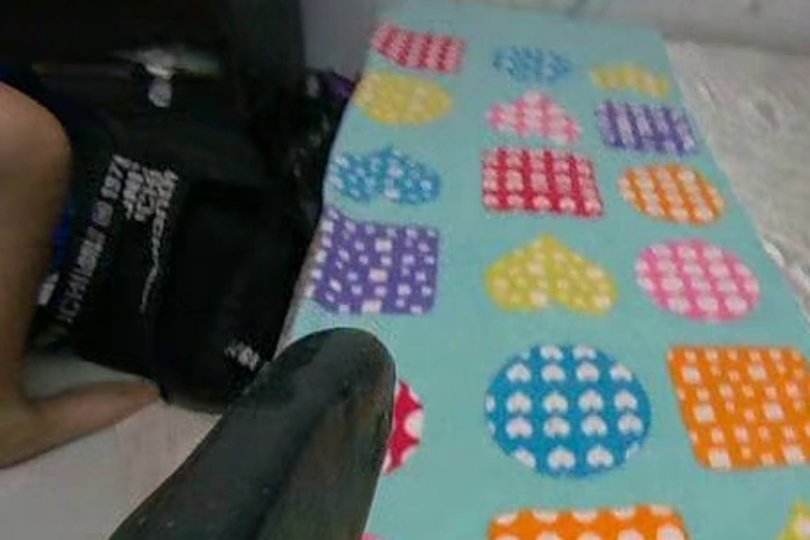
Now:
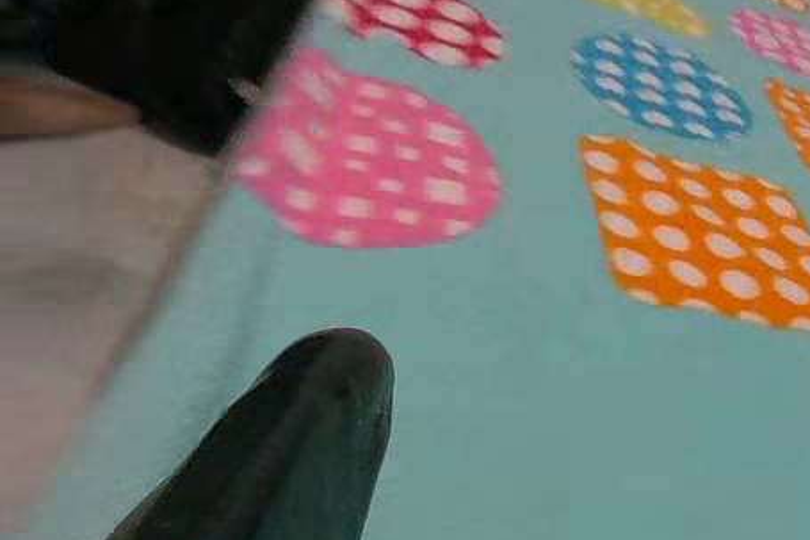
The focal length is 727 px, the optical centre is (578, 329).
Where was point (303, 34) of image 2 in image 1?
hidden
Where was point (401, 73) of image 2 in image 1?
hidden
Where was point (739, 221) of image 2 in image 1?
out of view
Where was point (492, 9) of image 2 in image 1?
[412, 369]
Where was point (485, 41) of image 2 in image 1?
[406, 422]
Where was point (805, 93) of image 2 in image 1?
[706, 349]
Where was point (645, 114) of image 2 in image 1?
[550, 458]
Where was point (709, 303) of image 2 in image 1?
out of view
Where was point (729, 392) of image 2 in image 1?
out of view
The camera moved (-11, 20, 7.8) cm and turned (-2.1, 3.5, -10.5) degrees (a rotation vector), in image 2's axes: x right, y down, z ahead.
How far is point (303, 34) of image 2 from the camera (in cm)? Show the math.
Same point in image 1: hidden, so can't triangulate
Depth by eye ≈ 37.1 cm
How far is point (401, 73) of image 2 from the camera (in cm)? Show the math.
Same point in image 1: hidden, so can't triangulate
Depth by eye ≈ 38.3 cm
